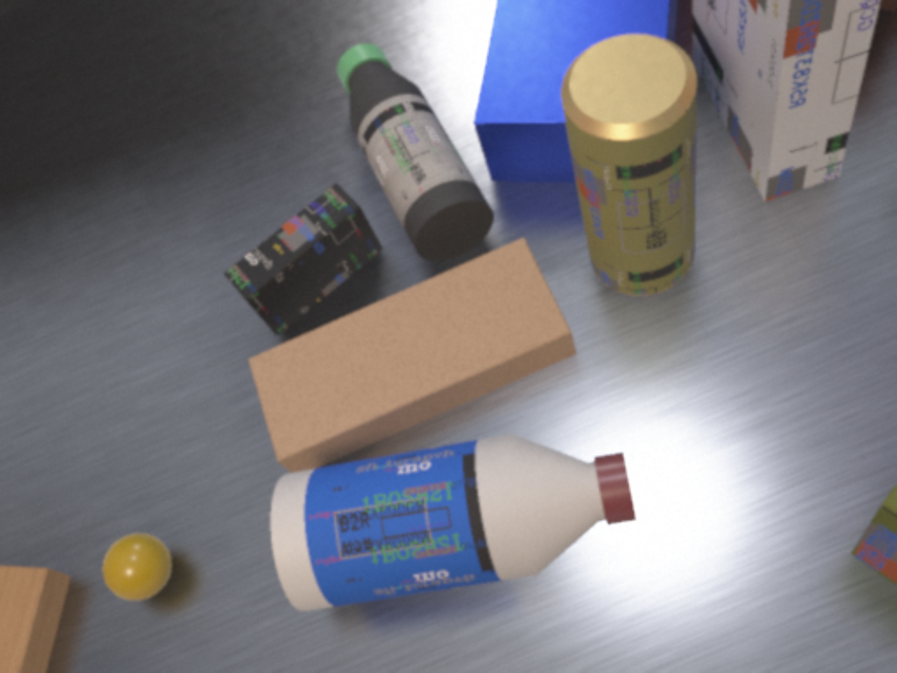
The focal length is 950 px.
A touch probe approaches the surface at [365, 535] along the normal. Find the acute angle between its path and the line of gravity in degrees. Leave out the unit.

22

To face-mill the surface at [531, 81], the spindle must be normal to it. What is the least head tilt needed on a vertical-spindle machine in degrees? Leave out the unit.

0

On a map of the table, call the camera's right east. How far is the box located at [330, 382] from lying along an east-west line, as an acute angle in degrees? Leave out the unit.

20

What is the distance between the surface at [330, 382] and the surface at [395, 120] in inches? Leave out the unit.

5.8

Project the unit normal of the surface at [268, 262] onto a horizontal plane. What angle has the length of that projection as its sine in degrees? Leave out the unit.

0

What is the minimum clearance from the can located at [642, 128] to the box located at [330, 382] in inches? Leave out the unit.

1.0

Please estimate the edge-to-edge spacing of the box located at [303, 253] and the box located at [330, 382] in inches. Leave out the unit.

0.9

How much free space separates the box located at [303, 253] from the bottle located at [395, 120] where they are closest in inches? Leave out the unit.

0.6

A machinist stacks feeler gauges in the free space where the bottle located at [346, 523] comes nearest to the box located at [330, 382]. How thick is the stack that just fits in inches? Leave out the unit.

0.6

